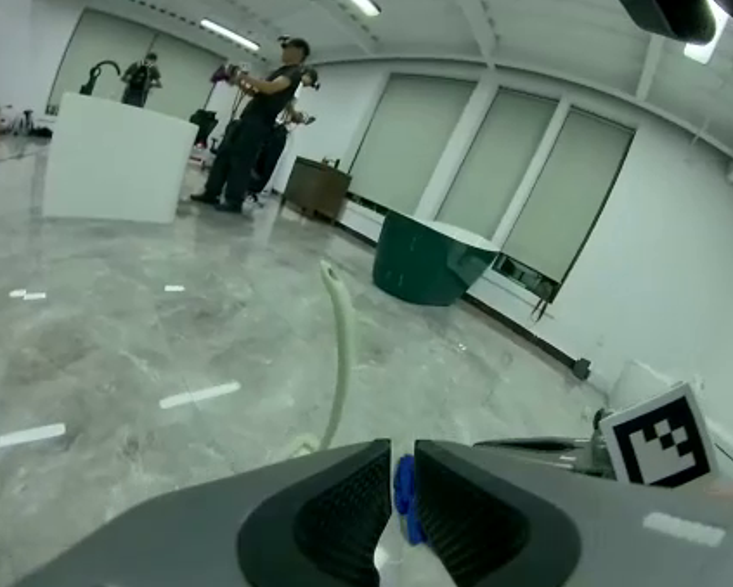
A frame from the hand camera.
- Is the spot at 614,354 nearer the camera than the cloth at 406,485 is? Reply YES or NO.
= NO
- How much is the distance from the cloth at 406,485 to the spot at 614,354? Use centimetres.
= 256.4
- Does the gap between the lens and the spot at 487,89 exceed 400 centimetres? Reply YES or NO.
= NO
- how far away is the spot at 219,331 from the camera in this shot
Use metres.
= 0.725
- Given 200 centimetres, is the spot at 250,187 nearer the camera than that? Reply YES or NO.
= NO
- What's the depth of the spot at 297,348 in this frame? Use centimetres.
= 79.7
